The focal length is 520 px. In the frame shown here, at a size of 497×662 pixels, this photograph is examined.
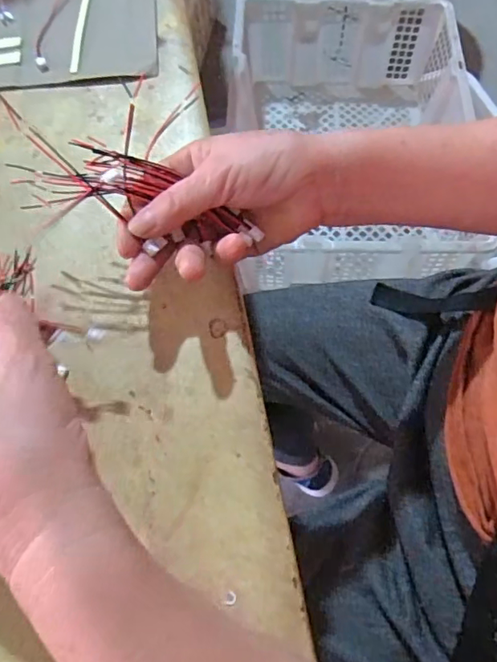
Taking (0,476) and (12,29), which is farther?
(12,29)

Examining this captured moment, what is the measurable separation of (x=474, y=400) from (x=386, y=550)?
15.9cm

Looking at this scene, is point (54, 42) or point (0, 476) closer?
point (0, 476)

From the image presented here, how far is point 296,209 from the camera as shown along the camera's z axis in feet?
0.957

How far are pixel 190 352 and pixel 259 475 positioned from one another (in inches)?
3.19

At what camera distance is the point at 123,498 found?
293 mm

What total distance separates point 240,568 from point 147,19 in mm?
413

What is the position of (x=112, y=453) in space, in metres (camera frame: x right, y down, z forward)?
(-0.073, 0.066, 0.301)

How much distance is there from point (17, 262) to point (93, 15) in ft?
0.766

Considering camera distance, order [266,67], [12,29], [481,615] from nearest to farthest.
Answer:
1. [481,615]
2. [12,29]
3. [266,67]

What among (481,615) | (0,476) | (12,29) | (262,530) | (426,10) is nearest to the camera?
(0,476)

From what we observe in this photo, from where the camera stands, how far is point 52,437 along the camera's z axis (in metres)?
0.210

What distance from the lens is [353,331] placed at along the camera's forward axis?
52.6 cm

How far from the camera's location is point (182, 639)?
0.199 m

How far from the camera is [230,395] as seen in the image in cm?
30.7

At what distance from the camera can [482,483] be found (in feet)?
1.175

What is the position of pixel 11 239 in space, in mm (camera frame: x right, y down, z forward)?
(-154, -61, 352)

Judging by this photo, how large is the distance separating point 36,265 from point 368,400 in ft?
1.082

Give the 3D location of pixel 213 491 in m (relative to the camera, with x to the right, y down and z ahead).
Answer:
(-0.018, 0.085, 0.293)

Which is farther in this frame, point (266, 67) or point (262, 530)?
point (266, 67)

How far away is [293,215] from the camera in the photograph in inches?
11.59

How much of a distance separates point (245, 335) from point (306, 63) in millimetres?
749

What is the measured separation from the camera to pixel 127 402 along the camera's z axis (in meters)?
0.311
